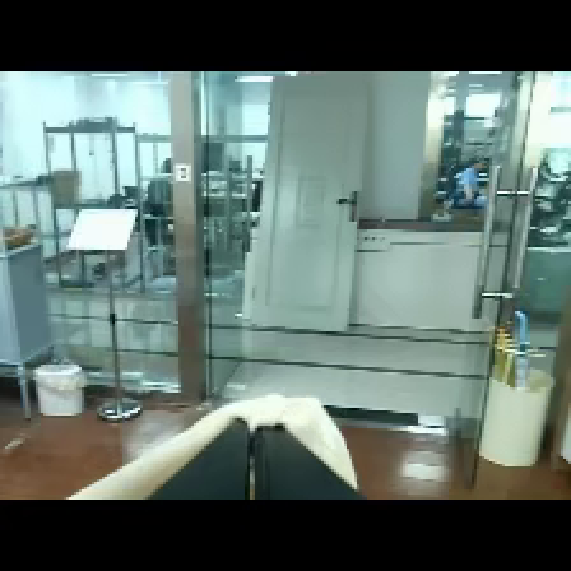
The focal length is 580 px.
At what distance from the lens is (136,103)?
7.535ft

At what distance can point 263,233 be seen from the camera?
8.766ft

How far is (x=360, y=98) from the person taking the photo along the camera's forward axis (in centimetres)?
242.3

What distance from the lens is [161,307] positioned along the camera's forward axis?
2.558 metres

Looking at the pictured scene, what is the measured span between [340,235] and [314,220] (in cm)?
13.3

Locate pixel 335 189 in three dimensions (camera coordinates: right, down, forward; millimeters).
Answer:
(383, -560, 2559)

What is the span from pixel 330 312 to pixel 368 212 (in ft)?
1.562

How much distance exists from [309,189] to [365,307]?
0.588m

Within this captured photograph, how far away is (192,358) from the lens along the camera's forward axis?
258.0 centimetres

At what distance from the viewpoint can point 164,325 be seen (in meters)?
2.578

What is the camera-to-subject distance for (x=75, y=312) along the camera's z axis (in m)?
2.542

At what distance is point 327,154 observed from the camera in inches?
99.33

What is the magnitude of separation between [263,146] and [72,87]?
812 millimetres

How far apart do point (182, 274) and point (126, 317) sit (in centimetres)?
35.1

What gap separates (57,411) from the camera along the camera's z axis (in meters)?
2.313

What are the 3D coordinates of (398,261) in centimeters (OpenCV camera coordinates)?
(66.6, -24.9, 257.4)

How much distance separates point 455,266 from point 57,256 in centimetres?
171.2

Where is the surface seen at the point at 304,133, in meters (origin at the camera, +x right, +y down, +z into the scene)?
(0.244, -0.790, 2.510)
